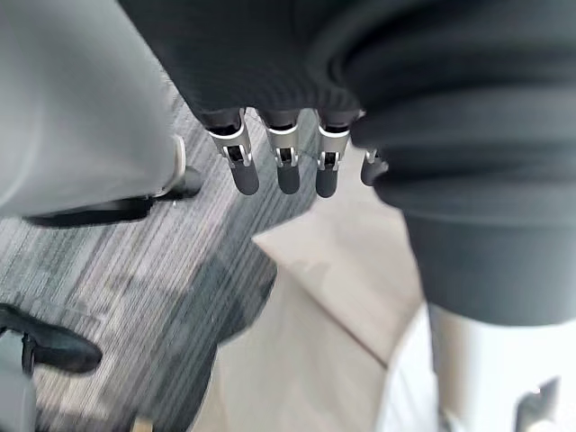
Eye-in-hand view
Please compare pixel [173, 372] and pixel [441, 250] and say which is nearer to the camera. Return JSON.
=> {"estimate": "pixel [441, 250]"}
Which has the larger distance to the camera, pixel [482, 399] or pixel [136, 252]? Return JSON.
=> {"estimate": "pixel [136, 252]"}
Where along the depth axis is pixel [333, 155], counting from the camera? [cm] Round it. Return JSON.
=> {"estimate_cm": 15}
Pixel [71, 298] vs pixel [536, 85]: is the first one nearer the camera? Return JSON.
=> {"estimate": false}
